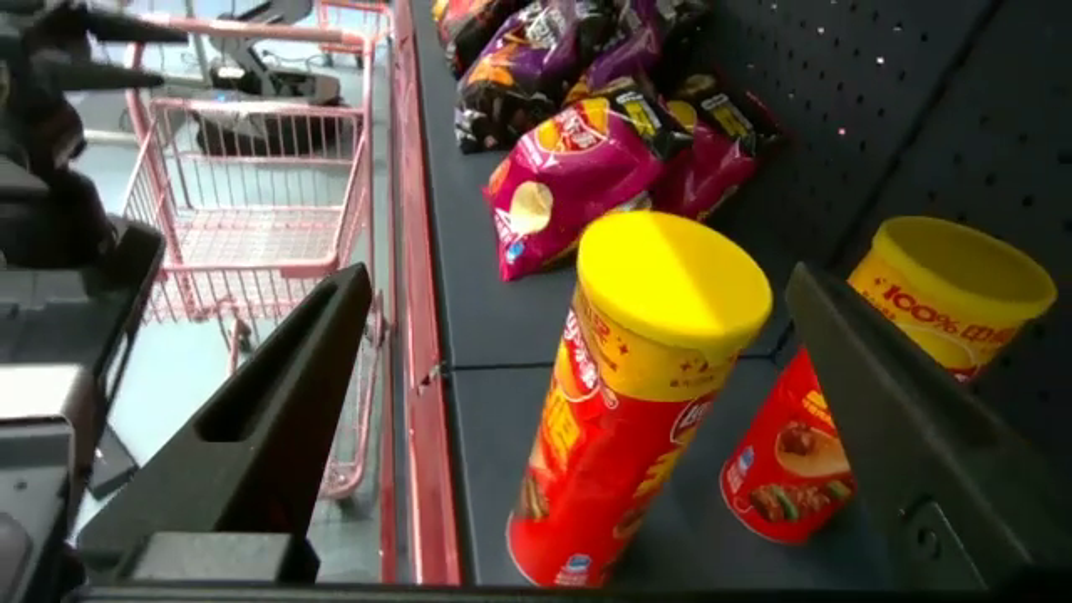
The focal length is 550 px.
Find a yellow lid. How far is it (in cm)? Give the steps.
Location: (675, 283)
Opposite edges: (579, 249), (770, 313)
Size in the image = sqrt((770 - 579)**2 + (313 - 249)**2) = 201 px
Physical size ~ 6.8 cm
Depth = focal length * physical size / size in the image = 550 * 6.8 / 201 = 18.6 cm
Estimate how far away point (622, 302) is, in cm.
17.9
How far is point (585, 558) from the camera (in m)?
0.278
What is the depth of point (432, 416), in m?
0.401
